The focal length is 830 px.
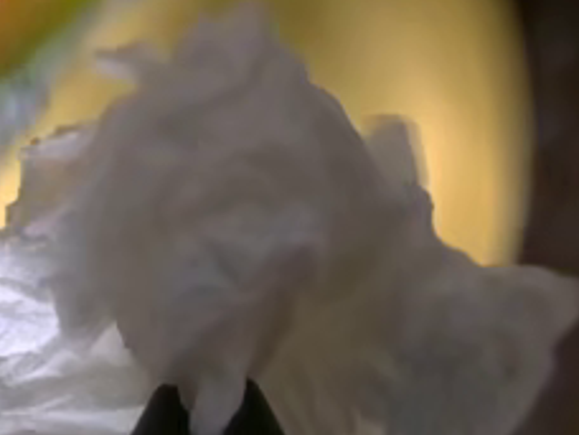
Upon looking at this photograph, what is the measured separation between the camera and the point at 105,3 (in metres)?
0.16

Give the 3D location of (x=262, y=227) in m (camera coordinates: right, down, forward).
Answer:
(-0.003, 0.001, 0.098)

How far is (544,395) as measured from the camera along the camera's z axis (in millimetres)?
196

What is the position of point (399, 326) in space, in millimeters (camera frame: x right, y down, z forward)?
(14, 14, 108)

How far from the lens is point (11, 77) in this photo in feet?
0.53

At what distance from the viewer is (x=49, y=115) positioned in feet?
0.53

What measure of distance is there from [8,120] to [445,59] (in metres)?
0.09

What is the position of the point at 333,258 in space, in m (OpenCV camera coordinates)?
(0.005, 0.005, 0.102)

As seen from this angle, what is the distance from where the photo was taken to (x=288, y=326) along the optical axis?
0.10 meters

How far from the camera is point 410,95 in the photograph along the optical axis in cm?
16.1

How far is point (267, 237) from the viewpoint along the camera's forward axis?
9.8cm

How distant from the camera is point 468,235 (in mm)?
167

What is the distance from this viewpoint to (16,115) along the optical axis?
0.535ft
